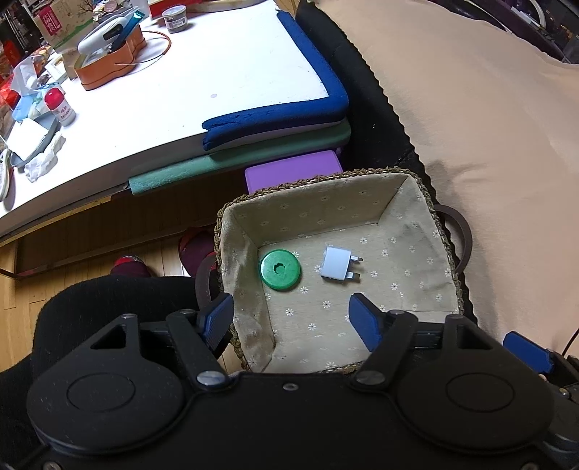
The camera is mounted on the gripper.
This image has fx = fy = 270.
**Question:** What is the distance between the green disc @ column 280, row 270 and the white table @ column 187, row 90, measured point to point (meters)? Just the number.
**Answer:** 0.319

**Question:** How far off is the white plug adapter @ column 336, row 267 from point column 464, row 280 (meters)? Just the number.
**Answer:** 0.149

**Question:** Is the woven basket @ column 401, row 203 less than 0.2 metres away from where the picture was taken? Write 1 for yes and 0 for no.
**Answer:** 0

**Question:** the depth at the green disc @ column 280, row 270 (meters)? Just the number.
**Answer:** 0.324

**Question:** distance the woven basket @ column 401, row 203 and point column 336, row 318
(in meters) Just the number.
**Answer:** 0.160

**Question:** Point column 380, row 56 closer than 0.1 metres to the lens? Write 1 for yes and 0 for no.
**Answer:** 0

